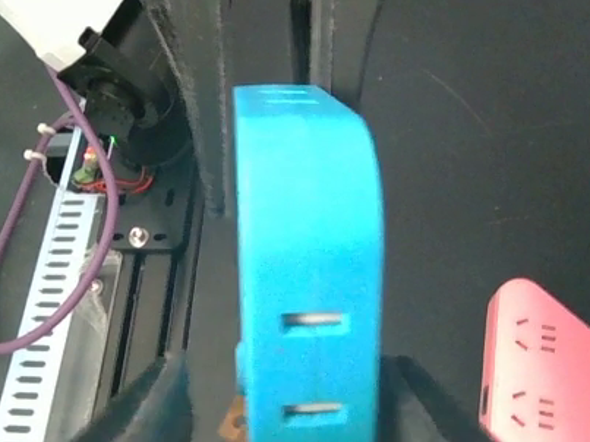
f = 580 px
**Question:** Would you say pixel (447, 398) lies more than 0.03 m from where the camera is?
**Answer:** yes

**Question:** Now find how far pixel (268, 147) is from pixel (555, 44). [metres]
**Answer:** 0.514 m

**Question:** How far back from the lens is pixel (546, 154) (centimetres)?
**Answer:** 45.5 cm

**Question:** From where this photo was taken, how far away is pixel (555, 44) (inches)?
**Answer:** 19.8 in

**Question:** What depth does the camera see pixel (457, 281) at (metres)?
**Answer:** 0.417 m

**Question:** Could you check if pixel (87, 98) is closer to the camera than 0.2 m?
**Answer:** no

